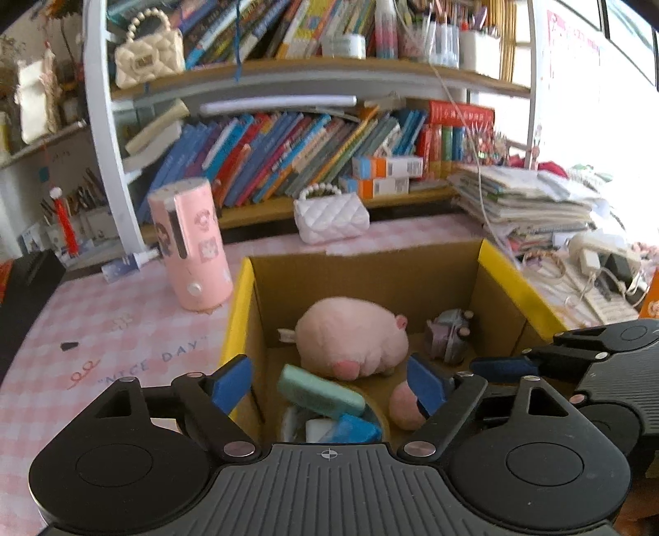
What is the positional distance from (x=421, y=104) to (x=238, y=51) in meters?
0.453

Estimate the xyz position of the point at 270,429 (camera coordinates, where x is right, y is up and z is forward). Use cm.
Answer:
(-5.5, -13.0, 25.2)

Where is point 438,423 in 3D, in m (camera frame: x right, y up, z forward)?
(0.027, -0.035, 0.069)

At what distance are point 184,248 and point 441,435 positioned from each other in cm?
34.9

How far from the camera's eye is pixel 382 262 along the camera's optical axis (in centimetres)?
28.5

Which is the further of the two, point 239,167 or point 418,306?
point 239,167

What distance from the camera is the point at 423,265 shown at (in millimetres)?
291

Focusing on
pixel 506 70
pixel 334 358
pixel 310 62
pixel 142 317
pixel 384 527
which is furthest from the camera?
pixel 506 70

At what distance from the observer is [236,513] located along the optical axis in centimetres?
4.1

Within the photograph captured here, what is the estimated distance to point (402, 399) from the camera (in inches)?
9.26

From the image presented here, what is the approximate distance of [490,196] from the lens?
48.8 centimetres

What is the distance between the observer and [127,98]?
0.396 m

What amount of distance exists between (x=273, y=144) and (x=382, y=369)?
1.608 ft

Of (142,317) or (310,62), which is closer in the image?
(142,317)

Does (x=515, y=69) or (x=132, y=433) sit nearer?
(x=132, y=433)

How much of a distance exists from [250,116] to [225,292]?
357 millimetres

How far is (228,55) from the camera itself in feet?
1.410

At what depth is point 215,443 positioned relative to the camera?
61 mm

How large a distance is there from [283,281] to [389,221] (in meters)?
0.390

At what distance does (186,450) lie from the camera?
2.21 inches

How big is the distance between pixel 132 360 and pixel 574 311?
61.5 cm

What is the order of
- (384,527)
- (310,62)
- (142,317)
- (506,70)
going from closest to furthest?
(384,527) → (142,317) → (310,62) → (506,70)

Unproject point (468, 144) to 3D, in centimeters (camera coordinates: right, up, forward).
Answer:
(32.8, 33.8, 63.2)
